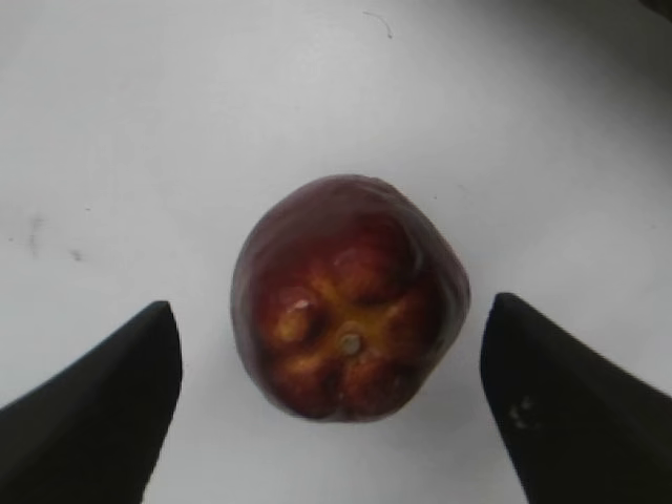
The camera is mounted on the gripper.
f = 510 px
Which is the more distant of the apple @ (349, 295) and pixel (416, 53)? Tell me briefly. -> Of the pair the apple @ (349, 295) and pixel (416, 53), the one farther out is pixel (416, 53).
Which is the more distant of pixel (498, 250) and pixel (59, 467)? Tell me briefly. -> Of the pair pixel (498, 250) and pixel (59, 467), the one farther out is pixel (498, 250).
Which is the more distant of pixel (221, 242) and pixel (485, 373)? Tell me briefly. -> Of the pair pixel (221, 242) and pixel (485, 373), the one farther out is pixel (221, 242).
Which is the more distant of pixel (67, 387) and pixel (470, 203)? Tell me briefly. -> Of the pair pixel (67, 387) and pixel (470, 203), the one farther out is pixel (470, 203).
